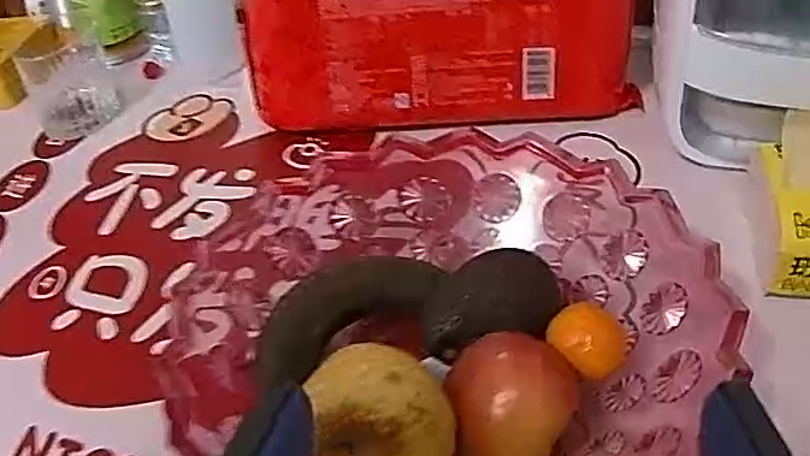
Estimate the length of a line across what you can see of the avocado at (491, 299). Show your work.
Real size ≈ 7.1 cm
Edge pixels: (422, 320), (558, 281)
Apparent size = √((558 - 422)² + (320 - 281)²) = 141 px
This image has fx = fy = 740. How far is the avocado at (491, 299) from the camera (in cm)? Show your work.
Distance from the camera = focal length · real size / apparent size = 740 · 7.1 / 141 = 37.3 cm
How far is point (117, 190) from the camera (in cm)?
49.1
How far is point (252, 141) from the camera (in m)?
0.535
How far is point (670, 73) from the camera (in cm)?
47.3
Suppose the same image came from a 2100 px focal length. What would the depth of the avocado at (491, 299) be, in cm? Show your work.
Distance from the camera = focal length · real size / apparent size = 2100 · 7.1 / 141 = 105.7 cm
